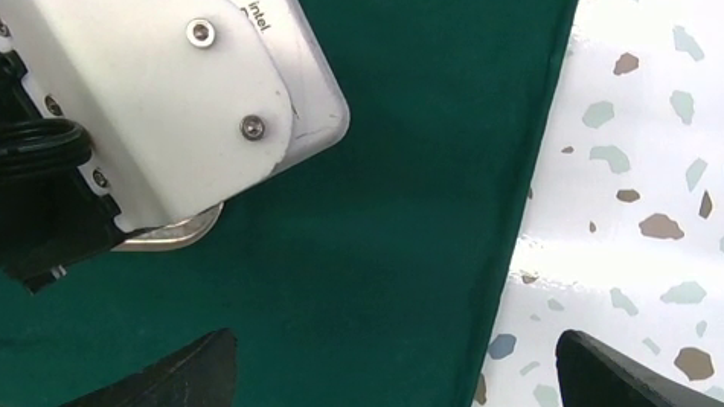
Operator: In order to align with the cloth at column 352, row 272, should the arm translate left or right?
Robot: left
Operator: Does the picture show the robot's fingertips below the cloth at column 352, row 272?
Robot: yes
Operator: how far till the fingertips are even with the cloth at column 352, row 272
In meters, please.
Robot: 0.107 meters
